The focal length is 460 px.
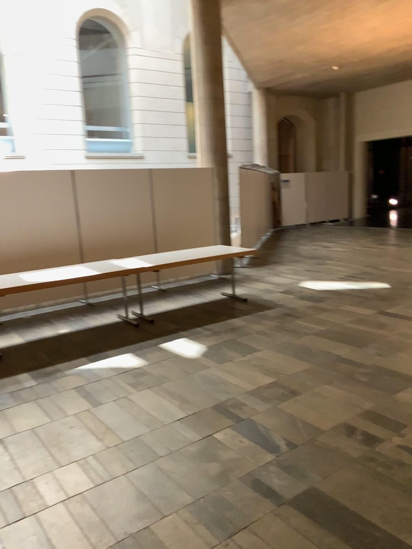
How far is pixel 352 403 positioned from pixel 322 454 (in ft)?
2.28

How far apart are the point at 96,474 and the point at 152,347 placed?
2124mm

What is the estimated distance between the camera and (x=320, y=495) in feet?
7.56

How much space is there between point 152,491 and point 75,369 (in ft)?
6.63

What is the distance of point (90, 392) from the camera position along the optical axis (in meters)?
3.67

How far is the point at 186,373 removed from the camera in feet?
12.9

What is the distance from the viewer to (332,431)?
2879 mm

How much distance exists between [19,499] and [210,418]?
4.17 feet

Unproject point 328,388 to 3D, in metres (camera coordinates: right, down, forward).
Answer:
(0.94, 0.91, 3.48)

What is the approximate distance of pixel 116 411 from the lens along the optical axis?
10.9 feet

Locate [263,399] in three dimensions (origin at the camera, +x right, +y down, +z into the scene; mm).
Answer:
(434, 963, 3367)

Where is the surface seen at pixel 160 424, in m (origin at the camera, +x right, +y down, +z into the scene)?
(-0.30, 1.06, 3.10)

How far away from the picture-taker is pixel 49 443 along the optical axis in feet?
9.63

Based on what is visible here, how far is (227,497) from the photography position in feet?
7.65

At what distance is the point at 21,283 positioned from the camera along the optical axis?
4.63 meters

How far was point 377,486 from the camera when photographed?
2.35m
